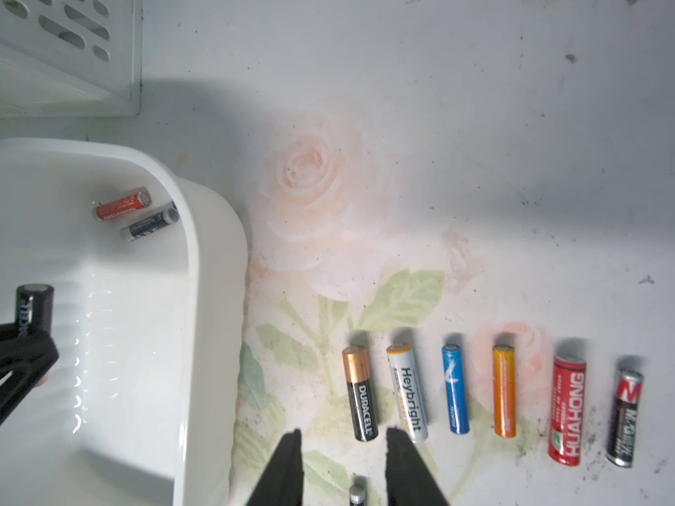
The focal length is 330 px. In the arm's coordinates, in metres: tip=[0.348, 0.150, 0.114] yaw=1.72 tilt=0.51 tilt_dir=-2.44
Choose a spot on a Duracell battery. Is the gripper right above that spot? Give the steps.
Duracell battery: at (355, 354)
Spot straight below the gripper: (384, 339)
Error right in the picture ≈ -0.014 m
Error up in the picture ≈ -0.007 m
Picture right, in the arm's axes = (cos(yaw), sin(yaw)) = (cos(1.72), sin(1.72)) = (-0.149, 0.989)
Picture up, in the arm's axes = (-sin(yaw), cos(yaw)) = (-0.989, -0.149)
Move = error right × picture right + error up × picture up = -0.014 × (-0.149, 0.989) + (-0.007) × (-0.989, -0.149) = (0.009, -0.013) m
New position = tip + move = (0.348, 0.150) + (0.009, -0.013) = (0.357, 0.137) m
Distance to move = √(0.009² + (-0.013)²) = 0.016 m
Lined up (within 0.02 m)? 0.016 < 0.02, so yes
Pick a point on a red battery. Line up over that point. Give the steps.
Red battery: at (569, 368)
Spot straight below the gripper: (384, 339)
Error right in the picture ≈ 0.090 m
Error up in the picture ≈ -0.003 m
Picture right, in the arm's axes = (cos(yaw), sin(yaw)) = (cos(1.72), sin(1.72)) = (-0.149, 0.989)
Picture up, in the arm's axes = (-sin(yaw), cos(yaw)) = (-0.989, -0.149)
Move = error right × picture right + error up × picture up = 0.090 × (-0.149, 0.989) + (-0.003) × (-0.989, -0.149) = (-0.010, 0.089) m
New position = tip + move = (0.348, 0.150) + (-0.010, 0.089) = (0.338, 0.239) m
Distance to move = √((-0.010)² + 0.089²) = 0.090 m
Lined up before moving (within 0.02 m)? 0.090 ≥ 0.02, so no
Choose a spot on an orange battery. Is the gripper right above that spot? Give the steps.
Orange battery: at (504, 356)
Spot straight below the gripper: (384, 339)
Error right in the picture ≈ 0.062 m
Error up in the picture ≈ -0.001 m
Picture right, in the arm's axes = (cos(yaw), sin(yaw)) = (cos(1.72), sin(1.72)) = (-0.149, 0.989)
Picture up, in the arm's axes = (-sin(yaw), cos(yaw)) = (-0.989, -0.149)
Move = error right × picture right + error up × picture up = 0.062 × (-0.149, 0.989) + (-0.001) × (-0.989, -0.149) = (-0.008, 0.061) m
New position = tip + move = (0.348, 0.150) + (-0.008, 0.061) = (0.340, 0.211) m
Distance to move = √((-0.008)² + 0.061²) = 0.062 m
Lined up (within 0.02 m)? 0.062 ≥ 0.02, so no
